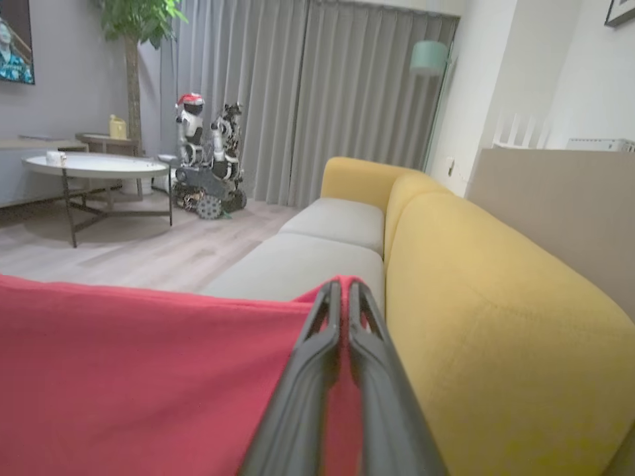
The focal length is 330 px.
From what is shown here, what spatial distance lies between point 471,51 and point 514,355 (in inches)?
93.42

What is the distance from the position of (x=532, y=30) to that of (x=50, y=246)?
107.27 inches

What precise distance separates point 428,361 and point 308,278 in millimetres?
683

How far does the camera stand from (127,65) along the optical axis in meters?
3.080

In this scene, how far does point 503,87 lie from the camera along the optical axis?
1.480 meters

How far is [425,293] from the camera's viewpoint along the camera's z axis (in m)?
0.546

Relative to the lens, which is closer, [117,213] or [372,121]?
[117,213]

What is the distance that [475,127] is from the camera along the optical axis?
1659 mm

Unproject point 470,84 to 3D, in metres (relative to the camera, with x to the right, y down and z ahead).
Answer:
(0.945, -0.949, 2.016)

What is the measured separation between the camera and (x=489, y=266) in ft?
1.657

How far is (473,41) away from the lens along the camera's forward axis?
7.179ft

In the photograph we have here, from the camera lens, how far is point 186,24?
11.861 ft

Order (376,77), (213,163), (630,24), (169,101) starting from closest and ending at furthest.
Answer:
(630,24)
(213,163)
(376,77)
(169,101)

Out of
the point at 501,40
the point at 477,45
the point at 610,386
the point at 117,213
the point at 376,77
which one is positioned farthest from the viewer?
the point at 376,77

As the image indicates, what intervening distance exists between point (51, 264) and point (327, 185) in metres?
1.926

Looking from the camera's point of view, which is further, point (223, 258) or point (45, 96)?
point (45, 96)

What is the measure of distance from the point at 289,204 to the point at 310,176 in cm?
41.0

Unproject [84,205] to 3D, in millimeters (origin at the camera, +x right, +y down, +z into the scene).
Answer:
(-1691, -229, 2500)

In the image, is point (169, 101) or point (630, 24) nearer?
point (630, 24)

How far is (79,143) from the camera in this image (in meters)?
2.605

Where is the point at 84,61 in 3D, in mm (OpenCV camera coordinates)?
(-1905, -1444, 2865)

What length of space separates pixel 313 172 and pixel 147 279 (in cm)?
232.7

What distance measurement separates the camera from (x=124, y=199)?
3.076 meters
